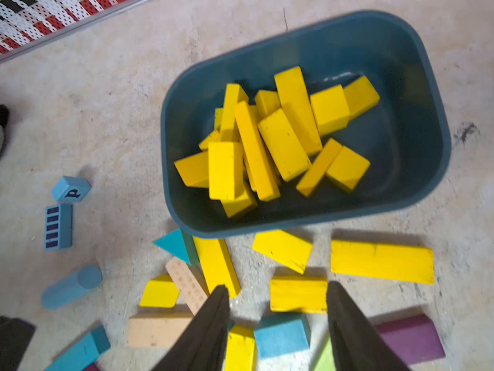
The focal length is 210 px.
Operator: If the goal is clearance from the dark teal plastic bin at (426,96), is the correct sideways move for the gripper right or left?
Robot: left
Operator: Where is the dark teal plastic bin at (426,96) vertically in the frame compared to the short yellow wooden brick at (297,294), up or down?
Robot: up
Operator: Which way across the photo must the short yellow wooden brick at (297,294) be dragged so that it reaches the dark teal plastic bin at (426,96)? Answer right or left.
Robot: right
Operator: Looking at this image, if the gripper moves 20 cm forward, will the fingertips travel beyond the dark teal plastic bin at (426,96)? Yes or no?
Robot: Yes
